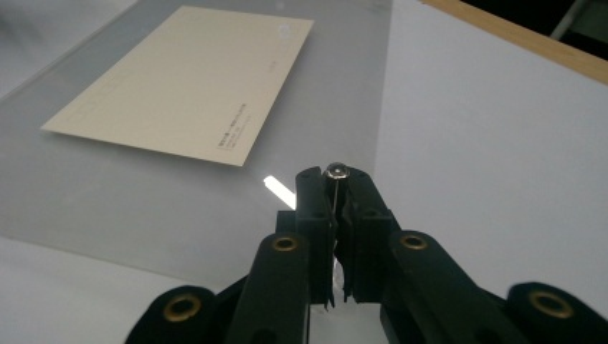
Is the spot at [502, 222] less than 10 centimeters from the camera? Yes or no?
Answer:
no
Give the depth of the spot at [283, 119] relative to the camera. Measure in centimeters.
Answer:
approx. 21.9 centimeters
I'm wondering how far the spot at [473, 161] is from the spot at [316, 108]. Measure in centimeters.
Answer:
approx. 11.4 centimeters
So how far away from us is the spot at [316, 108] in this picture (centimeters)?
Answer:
approx. 22.9 centimeters
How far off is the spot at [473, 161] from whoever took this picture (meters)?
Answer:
approx. 0.207 meters
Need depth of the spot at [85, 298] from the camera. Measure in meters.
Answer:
approx. 0.138 meters
